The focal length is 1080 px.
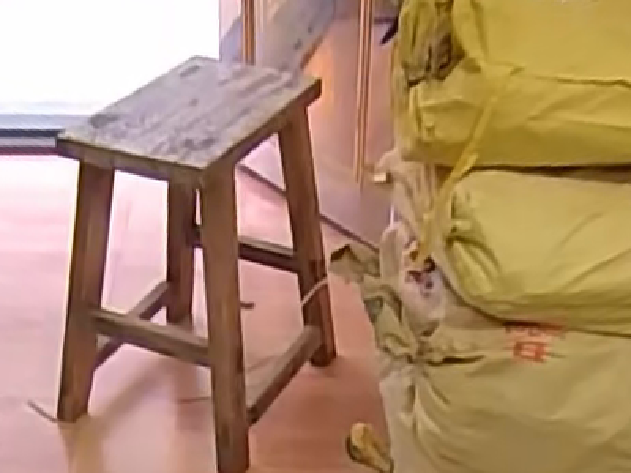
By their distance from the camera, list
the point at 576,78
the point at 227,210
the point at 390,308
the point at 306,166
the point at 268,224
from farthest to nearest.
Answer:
1. the point at 268,224
2. the point at 306,166
3. the point at 227,210
4. the point at 390,308
5. the point at 576,78

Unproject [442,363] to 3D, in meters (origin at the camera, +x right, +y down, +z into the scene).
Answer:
(0.131, 0.131, 1.113)

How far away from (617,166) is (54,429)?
3.612 feet

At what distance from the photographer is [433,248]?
41.27 inches

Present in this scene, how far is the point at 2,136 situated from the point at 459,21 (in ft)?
6.098

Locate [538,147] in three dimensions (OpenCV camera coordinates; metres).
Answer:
(0.212, -0.085, 1.030)

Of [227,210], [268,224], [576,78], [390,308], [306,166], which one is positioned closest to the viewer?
[576,78]

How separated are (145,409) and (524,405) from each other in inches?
38.84

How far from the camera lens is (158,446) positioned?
1899mm

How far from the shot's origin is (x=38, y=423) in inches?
70.48

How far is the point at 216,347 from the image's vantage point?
1646 mm

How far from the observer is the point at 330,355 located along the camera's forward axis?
6.552 feet

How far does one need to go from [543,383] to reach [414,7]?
0.394 m

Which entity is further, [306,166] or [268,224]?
[268,224]

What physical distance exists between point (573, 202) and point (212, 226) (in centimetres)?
60.1

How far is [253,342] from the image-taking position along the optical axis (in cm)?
223.7

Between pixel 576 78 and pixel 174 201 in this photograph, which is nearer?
pixel 576 78

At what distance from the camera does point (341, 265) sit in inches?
58.28

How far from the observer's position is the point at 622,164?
1.046 meters

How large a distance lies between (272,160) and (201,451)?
2.877 feet

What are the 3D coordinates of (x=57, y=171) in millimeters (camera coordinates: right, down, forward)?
(-586, -148, 2473)

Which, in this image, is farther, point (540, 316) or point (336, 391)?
point (336, 391)

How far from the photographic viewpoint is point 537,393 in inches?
42.00
